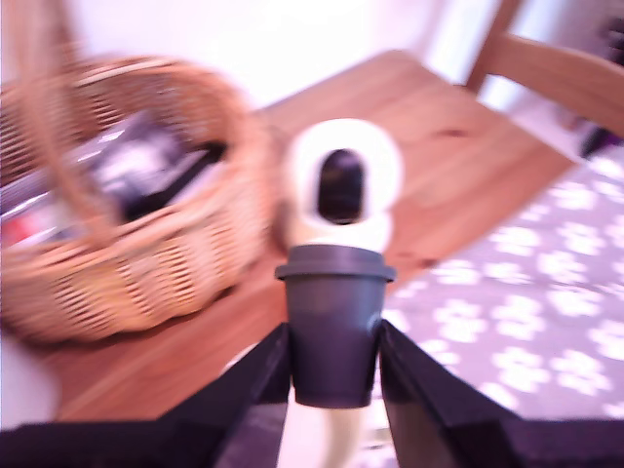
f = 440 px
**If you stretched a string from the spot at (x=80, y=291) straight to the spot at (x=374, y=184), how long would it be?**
Best guess: 19.4 centimeters.

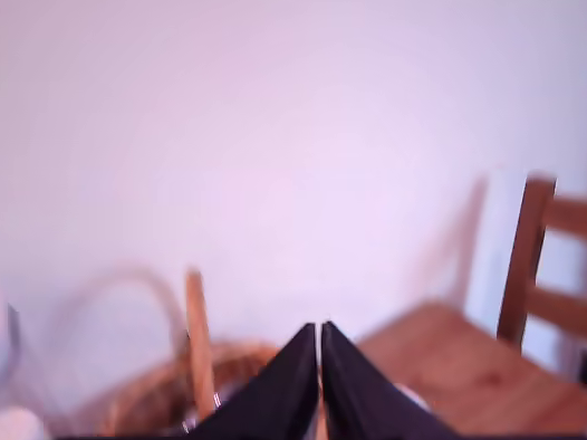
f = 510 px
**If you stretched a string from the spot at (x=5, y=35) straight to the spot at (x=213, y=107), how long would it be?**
Best guess: 17.1 centimeters.

